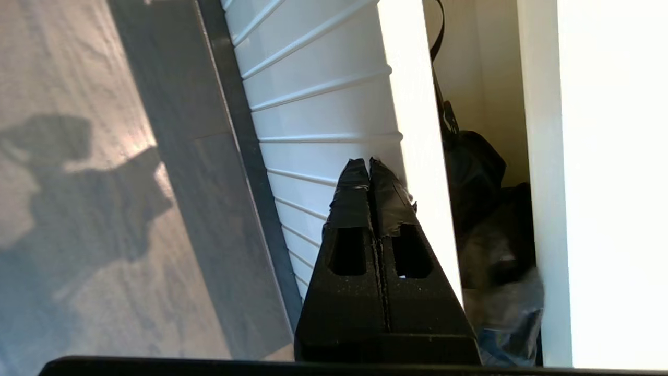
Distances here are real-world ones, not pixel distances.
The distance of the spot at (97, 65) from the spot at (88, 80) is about 2.1 cm.
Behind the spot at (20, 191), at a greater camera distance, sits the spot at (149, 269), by 7.6 cm.
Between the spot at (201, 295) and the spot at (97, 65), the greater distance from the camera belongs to the spot at (201, 295).
